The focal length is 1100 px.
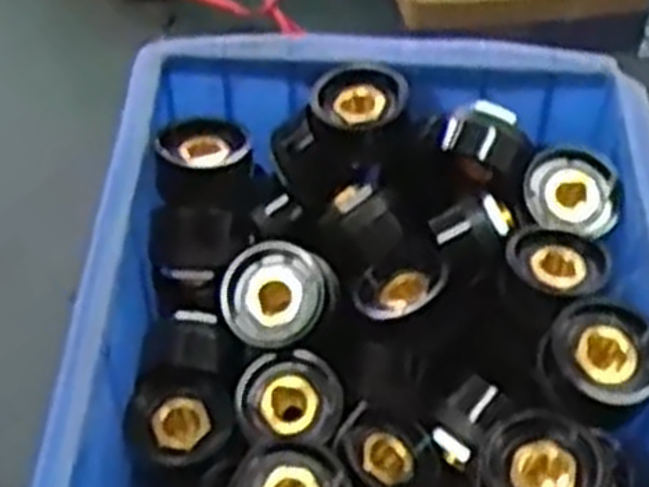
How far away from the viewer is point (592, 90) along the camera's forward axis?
0.448 metres

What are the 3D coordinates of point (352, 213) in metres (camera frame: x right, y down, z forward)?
(0.011, -0.012, 0.428)

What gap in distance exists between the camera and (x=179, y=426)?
1.320ft

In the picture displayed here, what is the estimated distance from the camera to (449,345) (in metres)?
0.411

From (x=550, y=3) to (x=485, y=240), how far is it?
7.04 inches

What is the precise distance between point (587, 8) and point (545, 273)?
20.7 centimetres

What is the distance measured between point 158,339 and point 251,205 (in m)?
0.070

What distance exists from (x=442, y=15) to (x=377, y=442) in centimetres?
23.0

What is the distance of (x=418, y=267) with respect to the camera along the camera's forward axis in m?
0.426

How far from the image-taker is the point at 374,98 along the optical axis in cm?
42.6

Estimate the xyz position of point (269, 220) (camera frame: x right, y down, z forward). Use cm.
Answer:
(-2.2, -1.0, 44.9)

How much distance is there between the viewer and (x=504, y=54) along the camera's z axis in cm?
44.8

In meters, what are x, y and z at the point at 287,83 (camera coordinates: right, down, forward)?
(-0.015, -0.066, 0.448)

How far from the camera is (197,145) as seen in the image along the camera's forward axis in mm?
430

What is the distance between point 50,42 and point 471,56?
265 mm

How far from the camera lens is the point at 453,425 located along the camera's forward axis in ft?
1.312

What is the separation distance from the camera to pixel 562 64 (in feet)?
1.456

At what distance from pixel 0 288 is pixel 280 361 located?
0.525 ft
